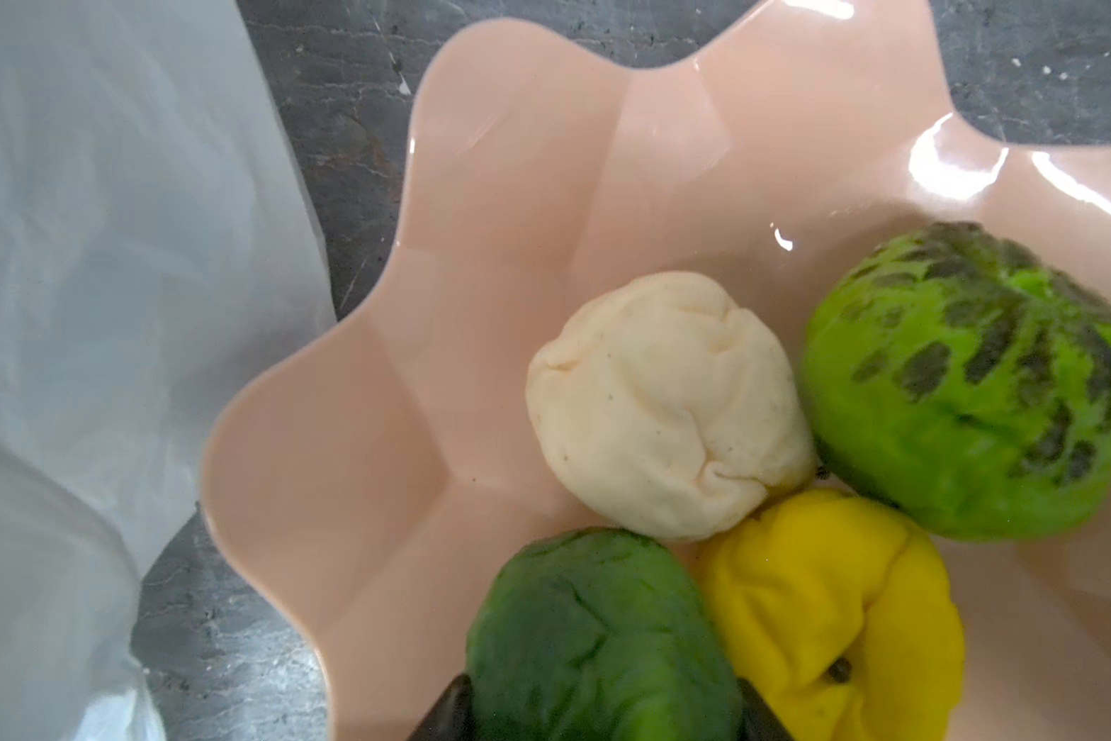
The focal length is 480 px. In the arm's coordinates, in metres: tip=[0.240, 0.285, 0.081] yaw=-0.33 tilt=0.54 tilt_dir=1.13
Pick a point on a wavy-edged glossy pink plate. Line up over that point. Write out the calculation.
Wavy-edged glossy pink plate: at (365, 369)
Where the gripper would land: (599, 697)
Offset right in the image ≈ -0.055 m
Offset up in the image ≈ 0.064 m
Image right, in the arm's axes = (cos(yaw), sin(yaw)) = (cos(-0.33), sin(-0.33)) = (0.946, -0.324)
Image up, in the arm's axes = (-sin(yaw), cos(yaw)) = (0.324, 0.946)
Move = offset right · image right + offset up · image up = -0.055 · (0.946, -0.324) + 0.064 · (0.324, 0.946) = (-0.031, 0.078) m
Target = tip + move = (0.240, 0.285) + (-0.031, 0.078) = (0.209, 0.363) m
Distance to move = √((-0.031)² + 0.078²) = 0.084 m
Lined up already (within 0.02 m)? 0.084 ≥ 0.02, so no
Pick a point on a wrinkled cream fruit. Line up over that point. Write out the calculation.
Wrinkled cream fruit: at (667, 405)
Where the gripper would land: (599, 697)
Offset right in the image ≈ 0.015 m
Offset up in the image ≈ 0.055 m
Image right, in the arm's axes = (cos(yaw), sin(yaw)) = (cos(-0.33), sin(-0.33)) = (0.946, -0.324)
Image up, in the arm's axes = (-sin(yaw), cos(yaw)) = (0.324, 0.946)
Move = offset right · image right + offset up · image up = 0.015 · (0.946, -0.324) + 0.055 · (0.324, 0.946) = (0.032, 0.047) m
Target = tip + move = (0.240, 0.285) + (0.032, 0.047) = (0.272, 0.332) m
Distance to move = √(0.032² + 0.047²) = 0.057 m
Lined up already (within 0.02 m)? 0.057 ≥ 0.02, so no
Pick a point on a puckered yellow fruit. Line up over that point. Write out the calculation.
Puckered yellow fruit: at (844, 640)
Where the gripper would land: (599, 697)
Offset right in the image ≈ 0.055 m
Offset up in the image ≈ 0.005 m
Image right, in the arm's axes = (cos(yaw), sin(yaw)) = (cos(-0.33), sin(-0.33)) = (0.946, -0.324)
Image up, in the arm's axes = (-sin(yaw), cos(yaw)) = (0.324, 0.946)
Move = offset right · image right + offset up · image up = 0.055 · (0.946, -0.324) + 0.005 · (0.324, 0.946) = (0.054, -0.013) m
Target = tip + move = (0.240, 0.285) + (0.054, -0.013) = (0.294, 0.272) m
Distance to move = √(0.054² + (-0.013)²) = 0.056 m
Lined up already (within 0.02 m)? 0.056 ≥ 0.02, so no
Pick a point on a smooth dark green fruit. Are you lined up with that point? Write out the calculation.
Smooth dark green fruit: at (600, 664)
Where the gripper would land: (599, 697)
Offset right in the image ≈ -0.001 m
Offset up in the image ≈ 0.013 m
Image right, in the arm's axes = (cos(yaw), sin(yaw)) = (cos(-0.33), sin(-0.33)) = (0.946, -0.324)
Image up, in the arm's axes = (-sin(yaw), cos(yaw)) = (0.324, 0.946)
Move = offset right · image right + offset up · image up = -0.001 · (0.946, -0.324) + 0.013 · (0.324, 0.946) = (0.003, 0.013) m
Target = tip + move = (0.240, 0.285) + (0.003, 0.013) = (0.243, 0.298) m
Distance to move = √(0.003² + 0.013²) = 0.013 m
Lined up (within 0.02 m)? 0.013 < 0.02, so yes
